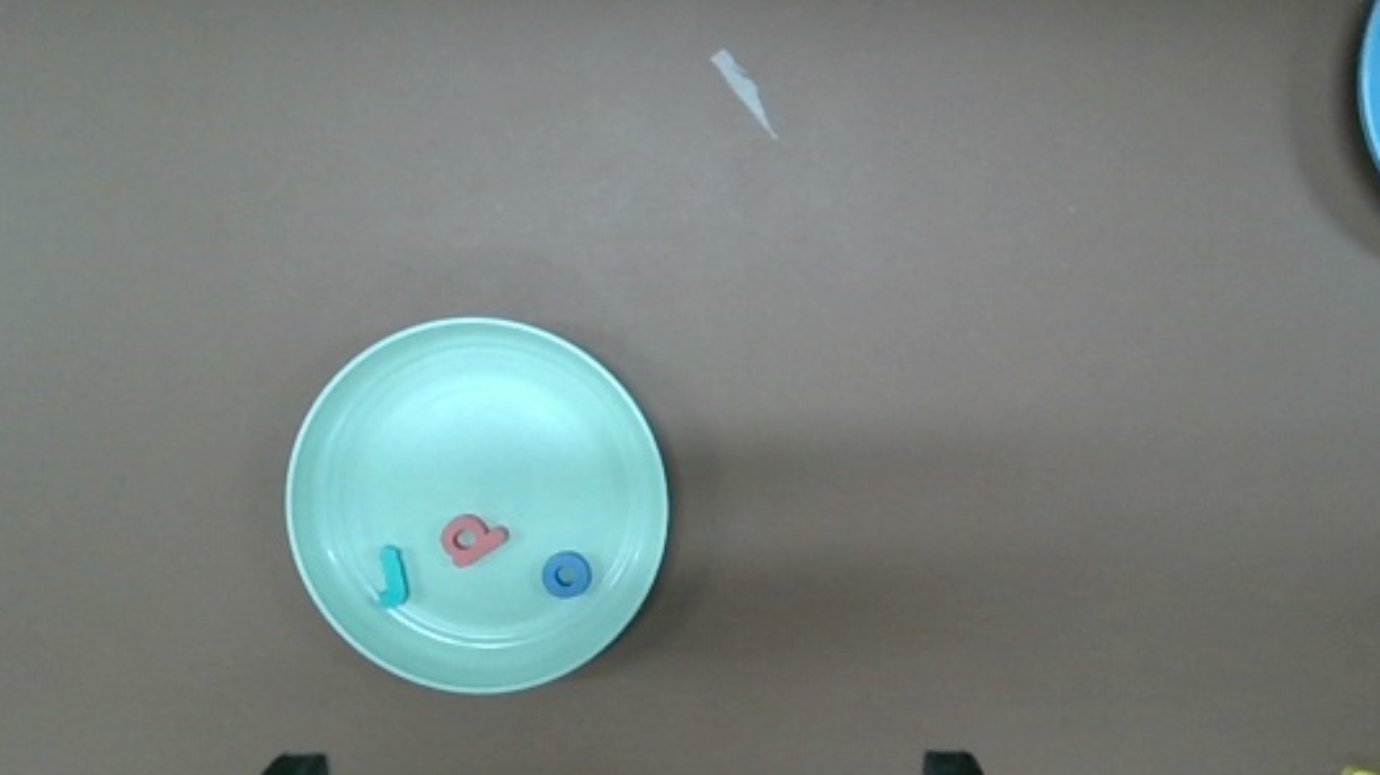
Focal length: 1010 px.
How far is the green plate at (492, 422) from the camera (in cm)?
52.6
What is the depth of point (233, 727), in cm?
55.5
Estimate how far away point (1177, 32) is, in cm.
52.3
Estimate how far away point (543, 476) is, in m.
0.539
